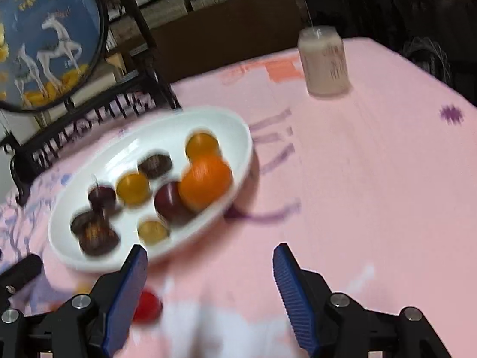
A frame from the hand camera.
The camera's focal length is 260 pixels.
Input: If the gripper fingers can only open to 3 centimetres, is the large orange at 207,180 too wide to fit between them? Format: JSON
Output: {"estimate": true}
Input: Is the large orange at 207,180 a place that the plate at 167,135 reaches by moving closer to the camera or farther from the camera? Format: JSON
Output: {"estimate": "closer"}
